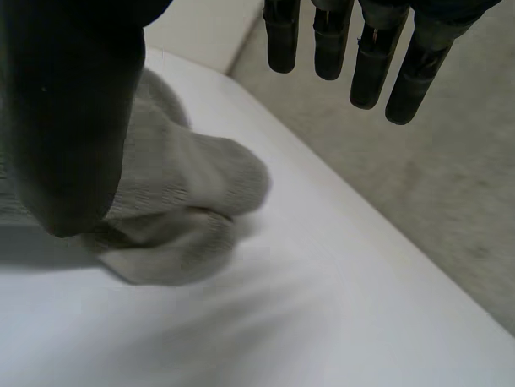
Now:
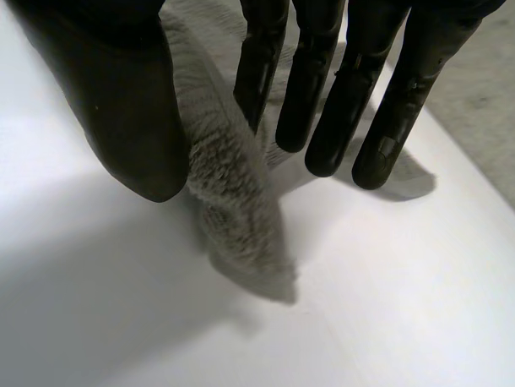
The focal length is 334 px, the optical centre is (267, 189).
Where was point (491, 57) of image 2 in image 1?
[479, 211]
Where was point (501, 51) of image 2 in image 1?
[487, 207]
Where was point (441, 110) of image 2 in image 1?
[443, 259]
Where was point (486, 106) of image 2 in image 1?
[487, 257]
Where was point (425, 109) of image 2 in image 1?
[427, 259]
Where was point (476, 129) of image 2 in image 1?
[483, 279]
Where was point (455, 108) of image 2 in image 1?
[457, 258]
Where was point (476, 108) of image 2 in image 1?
[477, 258]
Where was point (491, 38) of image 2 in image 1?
[475, 196]
